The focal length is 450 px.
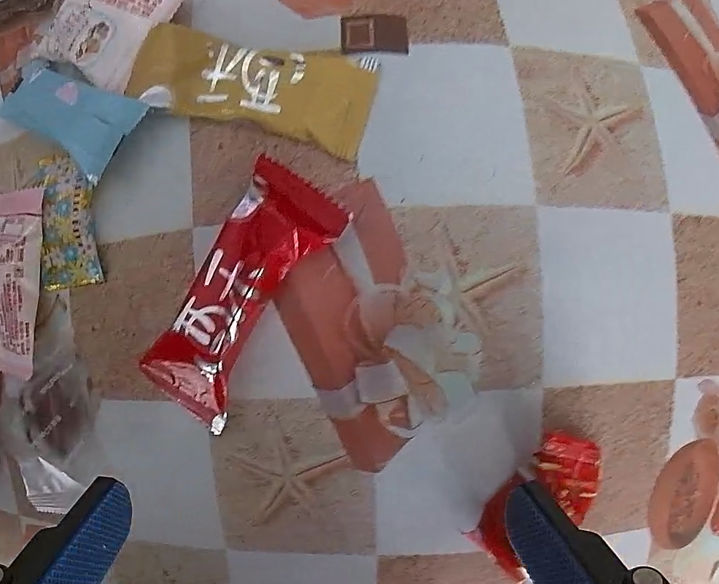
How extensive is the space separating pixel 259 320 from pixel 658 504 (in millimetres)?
208

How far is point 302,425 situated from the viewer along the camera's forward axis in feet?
0.584

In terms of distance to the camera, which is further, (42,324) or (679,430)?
(42,324)

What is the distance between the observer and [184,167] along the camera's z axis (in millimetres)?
182

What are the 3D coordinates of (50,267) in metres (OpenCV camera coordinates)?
(-0.153, -0.017, 0.188)

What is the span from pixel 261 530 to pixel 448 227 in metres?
0.154

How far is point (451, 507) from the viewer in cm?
17.3

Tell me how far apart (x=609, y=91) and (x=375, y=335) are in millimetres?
155

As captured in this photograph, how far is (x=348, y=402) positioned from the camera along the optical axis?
6.96 inches

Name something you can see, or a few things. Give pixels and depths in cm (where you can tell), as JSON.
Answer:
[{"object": "small red packet", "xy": [559, 484]}, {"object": "long red bar", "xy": [245, 286], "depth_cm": 16.7}, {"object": "gold packet", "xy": [255, 87], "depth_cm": 17.9}]

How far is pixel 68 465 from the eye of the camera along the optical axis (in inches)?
7.33

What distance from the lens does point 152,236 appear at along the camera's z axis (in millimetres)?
183

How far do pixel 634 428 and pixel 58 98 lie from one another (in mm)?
310

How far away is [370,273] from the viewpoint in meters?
0.177

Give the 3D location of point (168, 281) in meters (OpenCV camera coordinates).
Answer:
(-0.082, -0.006, 0.183)

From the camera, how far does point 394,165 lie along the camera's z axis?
0.577 feet
